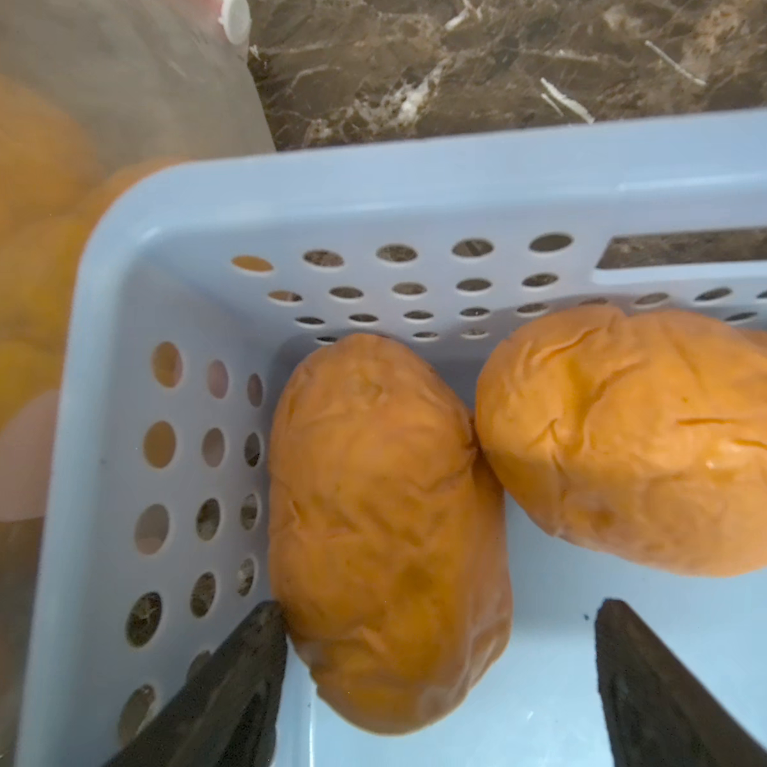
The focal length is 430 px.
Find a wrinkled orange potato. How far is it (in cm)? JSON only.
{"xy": [391, 587], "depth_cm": 8.6}
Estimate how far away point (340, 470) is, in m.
0.09
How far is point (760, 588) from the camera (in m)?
0.12
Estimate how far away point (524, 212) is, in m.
0.07
